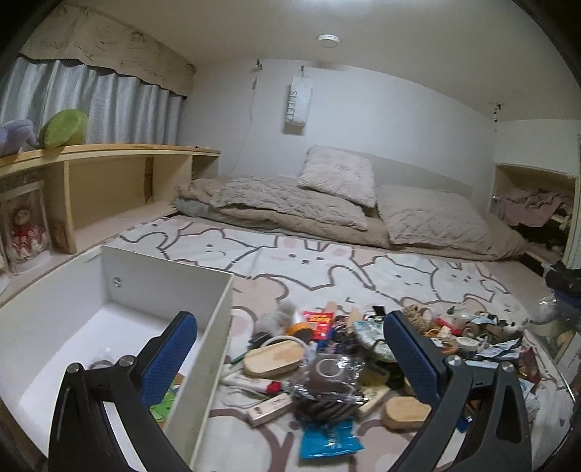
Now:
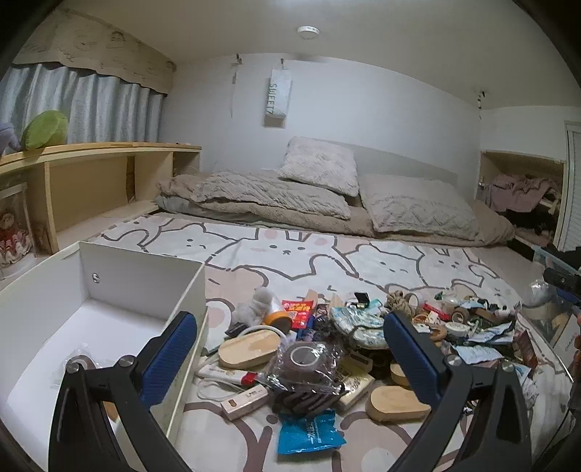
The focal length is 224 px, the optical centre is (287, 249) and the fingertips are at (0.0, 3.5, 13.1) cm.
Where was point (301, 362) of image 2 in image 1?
[327, 373]
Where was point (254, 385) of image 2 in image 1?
[279, 393]
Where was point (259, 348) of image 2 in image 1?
[283, 357]
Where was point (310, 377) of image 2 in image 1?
[334, 387]
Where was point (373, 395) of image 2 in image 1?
[388, 405]
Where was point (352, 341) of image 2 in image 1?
[373, 354]
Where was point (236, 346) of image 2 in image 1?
[261, 356]
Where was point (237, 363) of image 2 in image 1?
[262, 372]
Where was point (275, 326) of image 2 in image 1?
[298, 337]
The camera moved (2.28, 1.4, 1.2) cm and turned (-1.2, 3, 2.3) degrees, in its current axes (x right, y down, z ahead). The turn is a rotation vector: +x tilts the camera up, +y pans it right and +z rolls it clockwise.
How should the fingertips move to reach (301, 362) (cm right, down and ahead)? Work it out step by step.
In image 1: (327, 373)
Lens distortion: too large to triangulate
Depth by eye ≈ 20.7 cm
Right of the camera ≈ 1.4 cm
Down from the camera ≈ 11.5 cm
Offset = (right, down, depth) − fingertips = (1.4, 11.5, 20.7) − (0.0, 3.5, 13.1) = (1.4, 8.0, 7.6) cm
Is that point where the fingertips would close? no
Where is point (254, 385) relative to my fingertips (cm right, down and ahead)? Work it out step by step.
In image 1: (279, 393)
Lens distortion: too large to triangulate
Depth by eye ≈ 23.4 cm
Right of the camera ≈ -4.0 cm
Down from the camera ≈ 16.5 cm
Offset = (right, down, depth) − fingertips = (-4.0, 16.5, 23.4) − (0.0, 3.5, 13.1) = (-4.0, 13.0, 10.3) cm
Is that point where the fingertips would close? no
